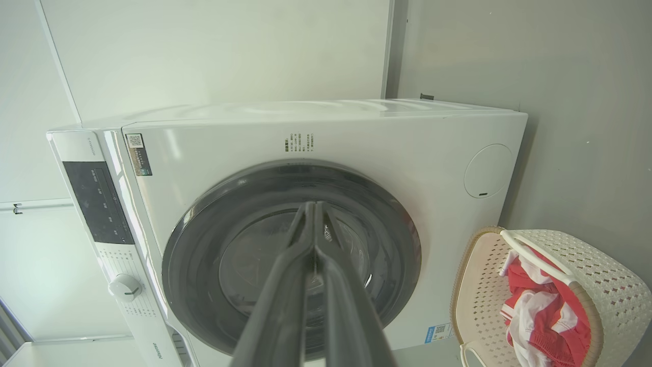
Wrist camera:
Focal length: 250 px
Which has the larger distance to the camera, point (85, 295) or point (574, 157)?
point (85, 295)
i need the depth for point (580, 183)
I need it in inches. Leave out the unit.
15.7
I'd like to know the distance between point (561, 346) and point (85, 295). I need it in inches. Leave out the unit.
88.4
